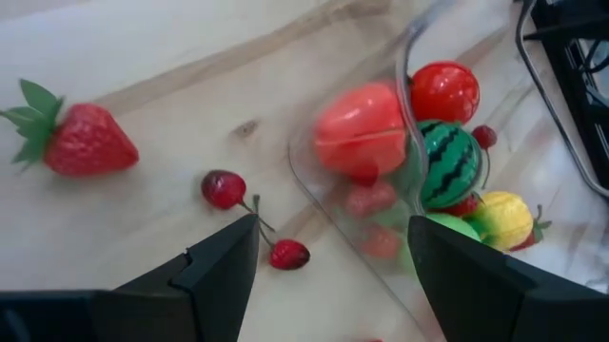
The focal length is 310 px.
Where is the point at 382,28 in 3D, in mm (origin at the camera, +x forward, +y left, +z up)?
(265, -65, 126)

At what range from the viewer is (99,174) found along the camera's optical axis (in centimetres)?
14.4

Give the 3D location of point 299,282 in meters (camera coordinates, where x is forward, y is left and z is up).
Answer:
(0.190, 0.005, -0.067)

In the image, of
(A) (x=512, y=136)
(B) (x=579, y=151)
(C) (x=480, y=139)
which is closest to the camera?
(C) (x=480, y=139)

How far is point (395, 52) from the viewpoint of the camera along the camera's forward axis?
0.886ft

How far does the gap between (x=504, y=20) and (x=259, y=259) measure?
1.416ft

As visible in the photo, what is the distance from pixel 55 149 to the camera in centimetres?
11.8

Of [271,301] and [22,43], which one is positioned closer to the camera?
[22,43]

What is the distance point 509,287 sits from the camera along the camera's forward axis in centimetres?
6.1

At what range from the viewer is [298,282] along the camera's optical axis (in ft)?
0.623

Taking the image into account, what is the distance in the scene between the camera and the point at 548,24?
434 mm

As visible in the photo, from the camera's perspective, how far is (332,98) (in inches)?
8.85

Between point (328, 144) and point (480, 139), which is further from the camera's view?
point (480, 139)

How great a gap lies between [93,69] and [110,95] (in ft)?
0.046

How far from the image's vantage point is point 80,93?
0.145 m

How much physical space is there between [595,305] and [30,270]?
0.587 feet

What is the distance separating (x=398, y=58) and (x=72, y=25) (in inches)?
8.74

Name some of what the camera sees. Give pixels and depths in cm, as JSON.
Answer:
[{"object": "strawberry", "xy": [85, 141], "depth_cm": 12.0}]
